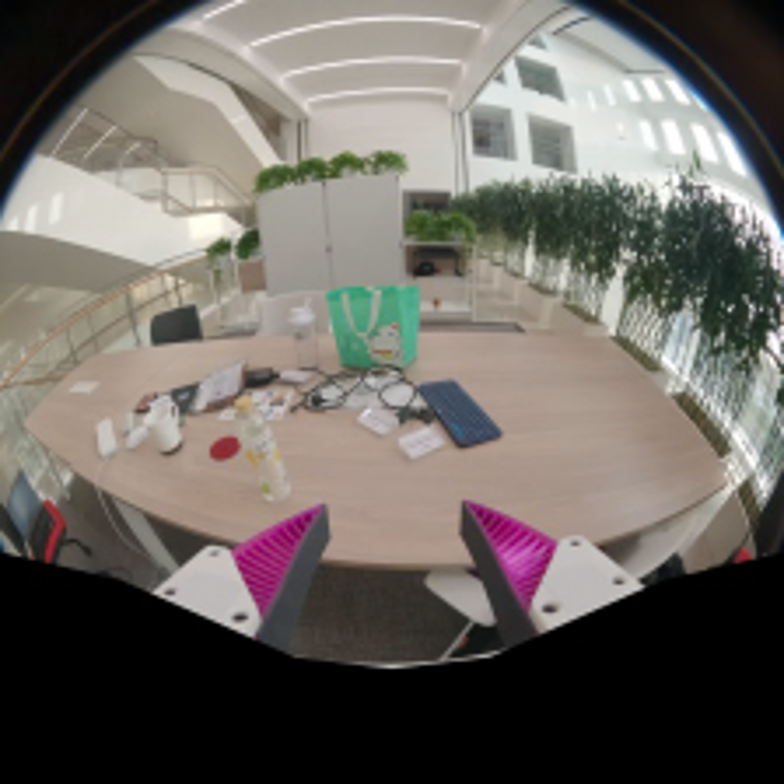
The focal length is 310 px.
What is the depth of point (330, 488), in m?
0.579
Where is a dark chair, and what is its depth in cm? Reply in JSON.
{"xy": [176, 323], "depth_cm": 166.5}
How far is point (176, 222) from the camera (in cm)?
357.3
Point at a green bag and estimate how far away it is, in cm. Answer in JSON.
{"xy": [376, 327], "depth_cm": 91.2}
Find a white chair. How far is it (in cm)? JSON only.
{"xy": [460, 596], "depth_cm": 41.5}
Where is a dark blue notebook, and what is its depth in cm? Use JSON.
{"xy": [460, 414], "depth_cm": 75.4}
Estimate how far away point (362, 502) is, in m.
0.549
